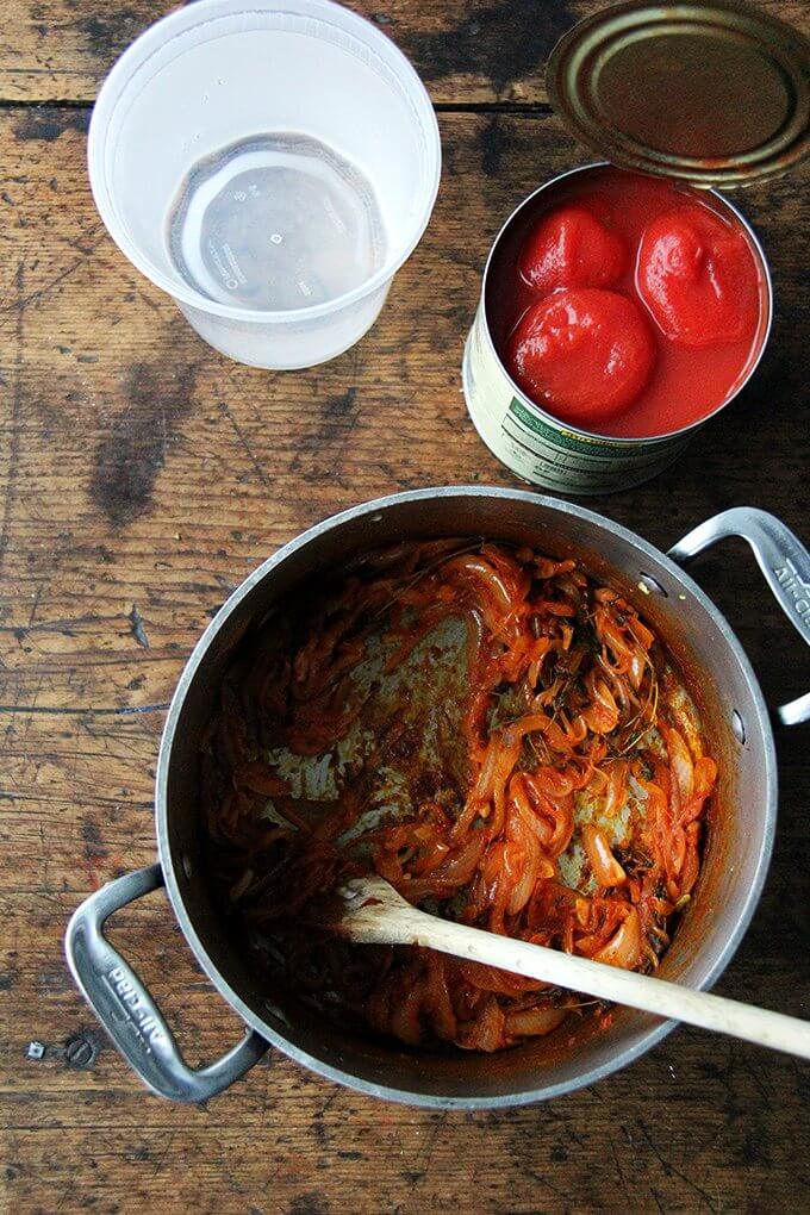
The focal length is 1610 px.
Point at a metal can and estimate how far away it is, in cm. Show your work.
Location: (554, 436)
Edge pixels: (505, 463), (741, 216)
Size in the image = sqrt((741 - 505)^2 + (463 - 216)^2) = 342 px
Real size ≈ 12.8 cm
Depth = focal length * real size / size in the image = 1610 * 12.8 / 342 = 60.3 cm
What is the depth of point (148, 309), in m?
0.662
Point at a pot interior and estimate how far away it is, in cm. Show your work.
Location: (722, 839)
Edge pixels: (265, 1033), (687, 581)
Size in the image = sqrt((687 - 265)^2 + (1033 - 581)^2) = 618 px
Real size ≈ 23.1 cm
Depth = focal length * real size / size in the image = 1610 * 23.1 / 618 = 60.2 cm
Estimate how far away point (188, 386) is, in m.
0.659
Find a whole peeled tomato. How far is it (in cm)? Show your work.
Location: (583, 354)
Edge pixels: (508, 356), (655, 351)
Size in the image = sqrt((655 - 508)^2 + (356 - 351)^2) = 147 px
Real size ≈ 5.4 cm
Depth = focal length * real size / size in the image = 1610 * 5.4 / 147 = 59.1 cm
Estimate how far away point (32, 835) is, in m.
0.648
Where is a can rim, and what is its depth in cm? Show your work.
Location: (627, 437)
Edge pixels: (481, 282), (762, 350)
Size in the image = sqrt((762 - 481)^2 + (350 - 282)^2) = 289 px
Real size ≈ 10.2 cm
Depth = focal length * real size / size in the image = 1610 * 10.2 / 289 = 56.8 cm
